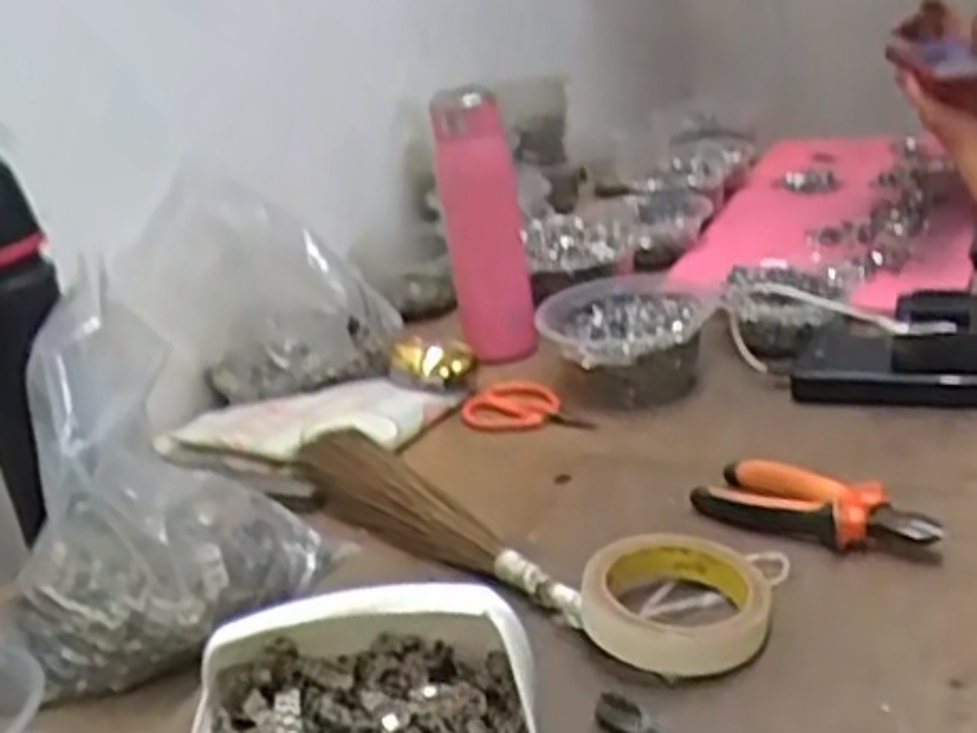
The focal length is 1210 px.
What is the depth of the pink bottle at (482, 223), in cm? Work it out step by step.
Endpoints: (463, 85), (502, 361)
Actual size ≈ 22.9 cm
Size in the image = √((502 − 463)² + (361 − 85)²) = 279 px
Distance = focal length × actual size ÷ size in the image = 1210 × 22.9 ÷ 279 = 99.3 cm
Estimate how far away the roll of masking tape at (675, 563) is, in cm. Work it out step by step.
Endpoints: (579, 591), (773, 591)
Actual size ≈ 10.3 cm
Size in the image = 773 − 579 = 194 px
Distance = focal length × actual size ÷ size in the image = 1210 × 10.3 ÷ 194 = 64.2 cm
